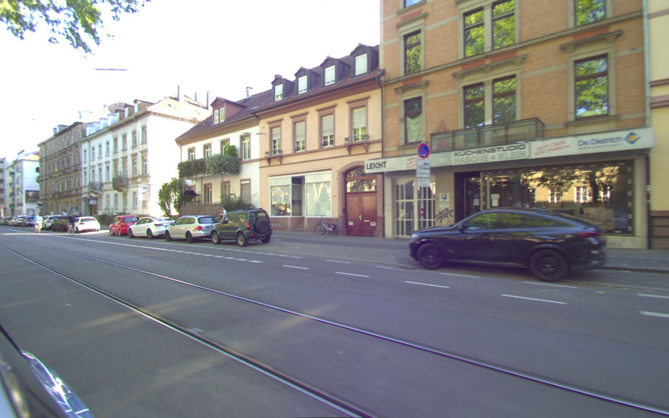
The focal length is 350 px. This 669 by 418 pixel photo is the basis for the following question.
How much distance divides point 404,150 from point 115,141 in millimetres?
40874

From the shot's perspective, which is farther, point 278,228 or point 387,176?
point 278,228

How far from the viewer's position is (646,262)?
9.31 m

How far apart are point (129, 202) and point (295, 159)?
92.4 feet

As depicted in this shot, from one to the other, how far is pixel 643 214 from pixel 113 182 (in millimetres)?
47259

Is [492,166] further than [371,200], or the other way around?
[371,200]

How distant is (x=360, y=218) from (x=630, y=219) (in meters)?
11.6

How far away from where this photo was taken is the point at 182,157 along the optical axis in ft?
106

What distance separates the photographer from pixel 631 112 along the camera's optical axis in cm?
1207

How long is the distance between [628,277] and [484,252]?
10.4ft

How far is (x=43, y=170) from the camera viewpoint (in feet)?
220

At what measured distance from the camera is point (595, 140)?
11.2m

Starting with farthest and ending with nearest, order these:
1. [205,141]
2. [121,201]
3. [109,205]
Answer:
[109,205]
[121,201]
[205,141]

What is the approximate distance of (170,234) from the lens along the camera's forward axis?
2035 cm

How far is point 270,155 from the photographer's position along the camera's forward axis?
2423 centimetres

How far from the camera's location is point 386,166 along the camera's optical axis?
16.2m

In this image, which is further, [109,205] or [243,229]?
[109,205]

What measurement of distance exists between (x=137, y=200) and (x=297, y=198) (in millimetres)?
25064

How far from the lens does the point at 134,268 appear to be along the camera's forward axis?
972cm

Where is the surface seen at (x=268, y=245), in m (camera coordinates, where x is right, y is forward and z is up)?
(-2.99, 16.97, -1.79)

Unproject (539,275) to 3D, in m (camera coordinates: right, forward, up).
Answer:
(5.07, 8.38, -1.57)

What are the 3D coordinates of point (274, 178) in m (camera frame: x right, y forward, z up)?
(-3.79, 24.08, 1.95)

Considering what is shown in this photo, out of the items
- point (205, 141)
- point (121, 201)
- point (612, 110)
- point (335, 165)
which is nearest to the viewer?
point (612, 110)
